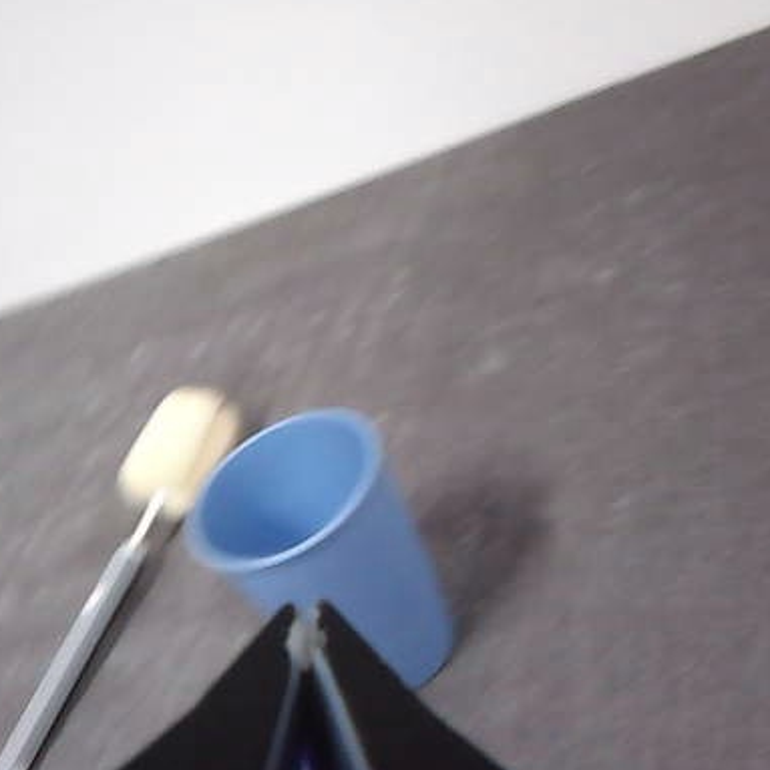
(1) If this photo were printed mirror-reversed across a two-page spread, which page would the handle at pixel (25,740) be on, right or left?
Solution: Right
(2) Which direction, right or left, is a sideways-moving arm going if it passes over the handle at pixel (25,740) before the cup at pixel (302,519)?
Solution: Right
